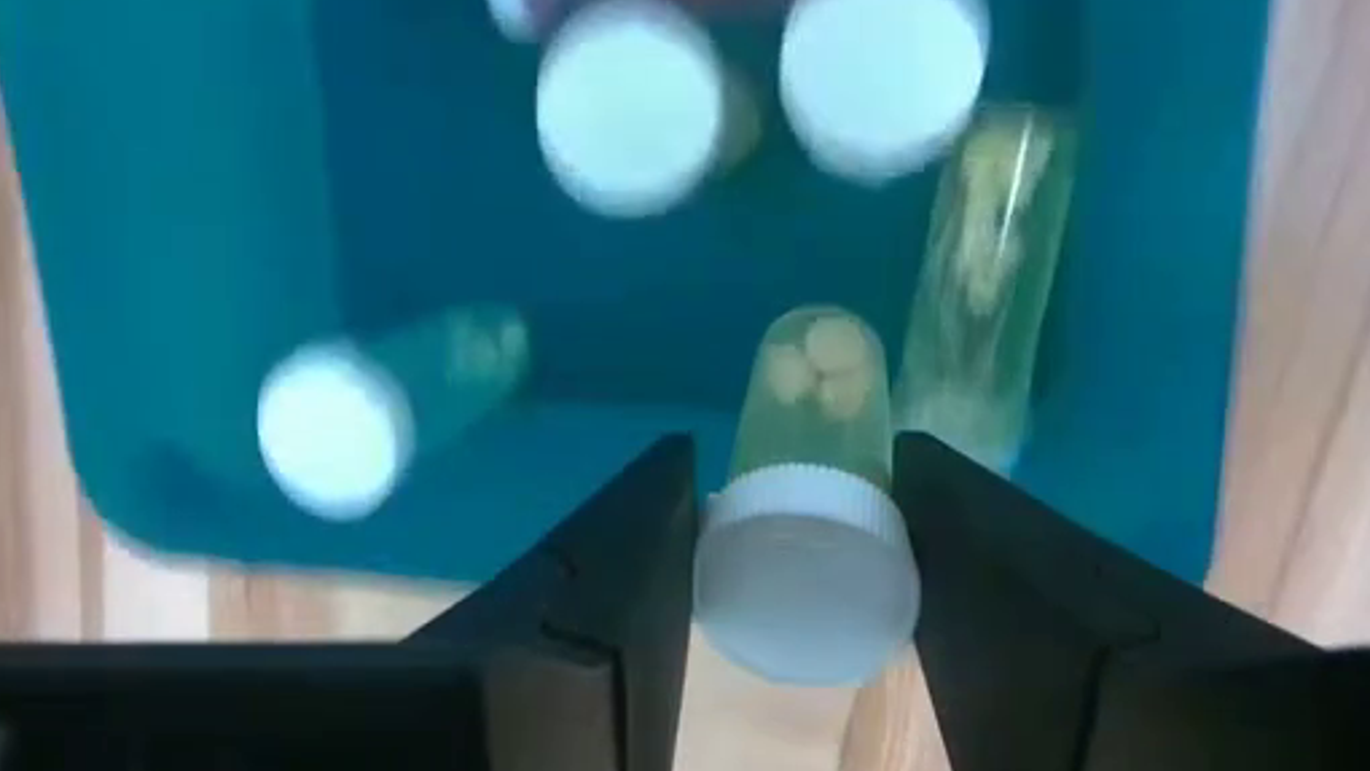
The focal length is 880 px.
Edge to edge, the white cap seen at [807, 570] spans 22 mm.
From the lens, the white cap seen at [807, 570] is about 86 mm away.
